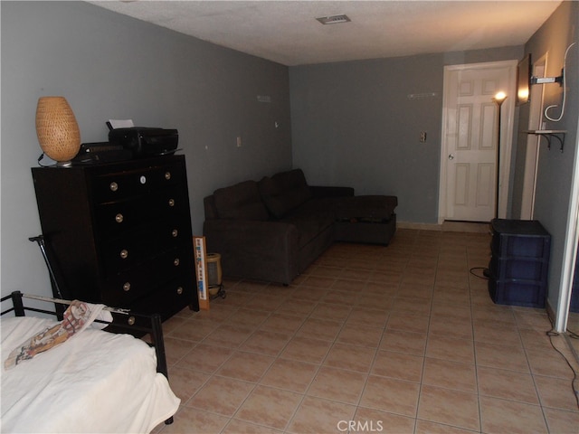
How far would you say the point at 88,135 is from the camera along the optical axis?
9.22ft

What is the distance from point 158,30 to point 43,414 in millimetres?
3002

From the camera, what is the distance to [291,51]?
4812 mm

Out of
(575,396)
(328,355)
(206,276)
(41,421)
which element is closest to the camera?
(41,421)

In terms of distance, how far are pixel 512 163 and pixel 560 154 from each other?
2.41 meters

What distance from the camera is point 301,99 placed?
6.12 meters

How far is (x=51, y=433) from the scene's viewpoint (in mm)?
1469

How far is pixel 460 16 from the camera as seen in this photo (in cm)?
351

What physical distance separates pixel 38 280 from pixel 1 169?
27.9 inches

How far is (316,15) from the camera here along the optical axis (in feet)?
10.8

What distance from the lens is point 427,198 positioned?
18.7 feet

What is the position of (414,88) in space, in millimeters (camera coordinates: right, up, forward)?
(1690, 1739, 5480)

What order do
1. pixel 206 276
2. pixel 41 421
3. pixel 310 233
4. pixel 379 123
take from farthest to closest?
pixel 379 123
pixel 310 233
pixel 206 276
pixel 41 421

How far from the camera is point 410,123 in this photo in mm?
5598

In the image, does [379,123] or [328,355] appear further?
[379,123]

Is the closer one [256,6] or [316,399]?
[316,399]

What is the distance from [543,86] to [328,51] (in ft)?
7.76

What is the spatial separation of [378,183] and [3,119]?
4656 millimetres

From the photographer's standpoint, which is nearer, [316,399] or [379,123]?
[316,399]

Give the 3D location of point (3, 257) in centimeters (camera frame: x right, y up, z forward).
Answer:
(-164, -23, 233)

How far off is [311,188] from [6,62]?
13.6 ft

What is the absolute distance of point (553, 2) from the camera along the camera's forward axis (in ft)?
10.3

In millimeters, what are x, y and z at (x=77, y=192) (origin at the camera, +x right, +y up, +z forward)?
(-1223, 143, 2342)
